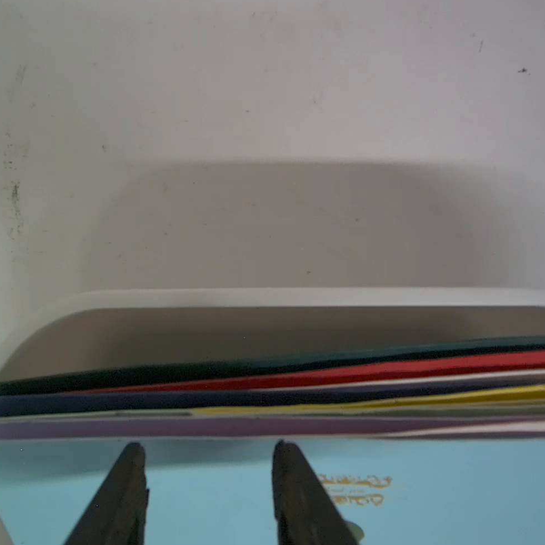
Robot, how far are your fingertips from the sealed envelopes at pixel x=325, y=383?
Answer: 1.9 inches.
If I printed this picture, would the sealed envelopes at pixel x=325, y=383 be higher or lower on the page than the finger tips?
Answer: Higher.
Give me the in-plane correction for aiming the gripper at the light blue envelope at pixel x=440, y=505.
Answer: Right 3.0 inches, down 1.7 inches.
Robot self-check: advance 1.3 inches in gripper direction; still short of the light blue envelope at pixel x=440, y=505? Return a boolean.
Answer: False
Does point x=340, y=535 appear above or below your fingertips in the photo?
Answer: Below.
